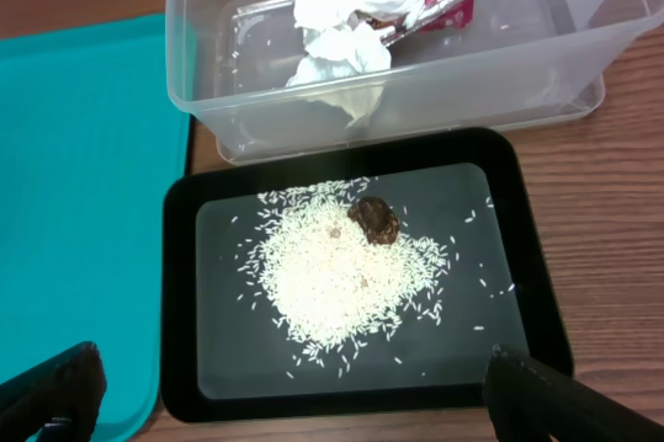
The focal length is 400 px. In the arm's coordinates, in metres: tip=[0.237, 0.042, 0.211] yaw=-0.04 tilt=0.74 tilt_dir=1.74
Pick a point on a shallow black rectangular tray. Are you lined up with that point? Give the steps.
Shallow black rectangular tray: pixel (509, 245)
Where the gripper would land if lowered vertically: (347, 346)
Error right in the image ≈ 0.123 m
Error up in the image ≈ 0.073 m
Image right, in the arm's axes = (cos(yaw), sin(yaw)) = (cos(-0.04), sin(-0.04)) = (0.999, -0.040)
Image up, in the arm's axes = (-sin(yaw), cos(yaw)) = (0.040, 0.999)
Move = error right * image right + error up * image up = 0.123 * (0.999, -0.040) + 0.073 * (0.040, 0.999) = (0.126, 0.068) m
Target = tip + move = (0.237, 0.042) + (0.126, 0.068) = (0.363, 0.110) m
Length of the move = sqrt(0.126^2 + 0.068^2) = 0.143 m
Lined up (within 0.02 m)? 0.143 >= 0.02, so no
